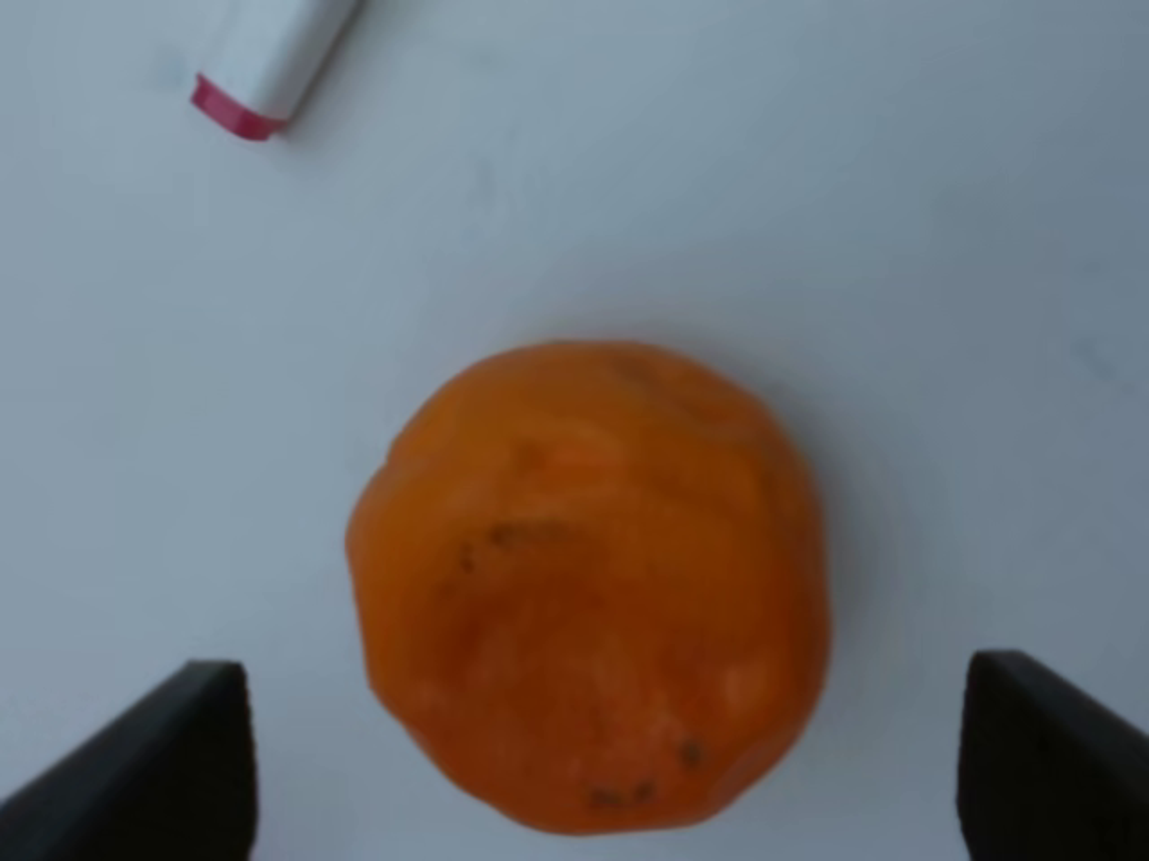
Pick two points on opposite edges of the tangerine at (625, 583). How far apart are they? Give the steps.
Physical size: about 6.9 cm
Edge pixels: (357, 613), (823, 562)
Size in pixels = sqrt((823 - 357)^2 + (613 - 562)^2) = 469 px
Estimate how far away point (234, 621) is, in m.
0.213
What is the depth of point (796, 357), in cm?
18.4
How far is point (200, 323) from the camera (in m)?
0.197
